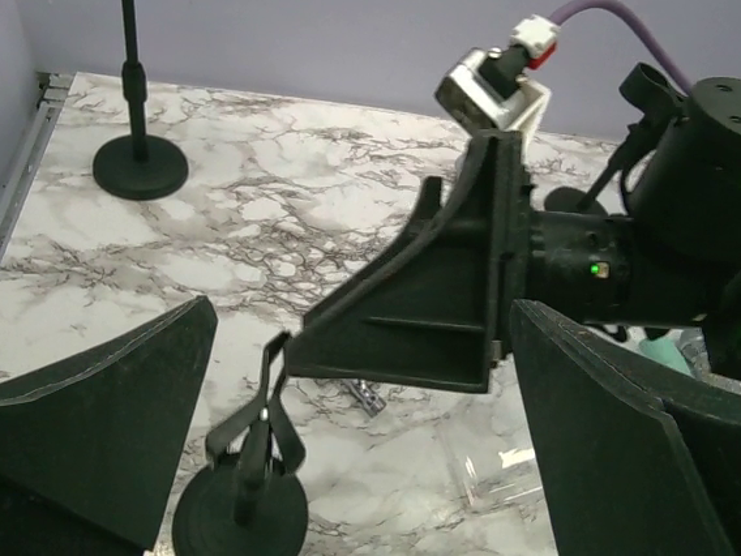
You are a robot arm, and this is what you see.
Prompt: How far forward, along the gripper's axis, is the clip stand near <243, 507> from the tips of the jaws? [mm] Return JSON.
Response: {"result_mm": 17}

